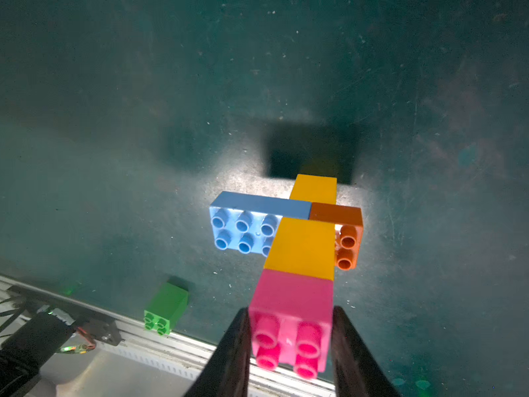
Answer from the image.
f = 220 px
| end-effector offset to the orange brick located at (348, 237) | 38 mm to the right / 8 mm up / 46 mm forward |
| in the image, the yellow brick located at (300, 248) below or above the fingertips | above |
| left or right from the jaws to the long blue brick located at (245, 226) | left |
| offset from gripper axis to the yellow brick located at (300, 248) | 8 mm to the right / 15 mm up |
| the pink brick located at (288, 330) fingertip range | 8 mm |
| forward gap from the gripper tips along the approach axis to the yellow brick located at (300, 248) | 28 mm |
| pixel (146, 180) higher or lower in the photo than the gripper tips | higher |
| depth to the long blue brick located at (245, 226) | 142 mm |
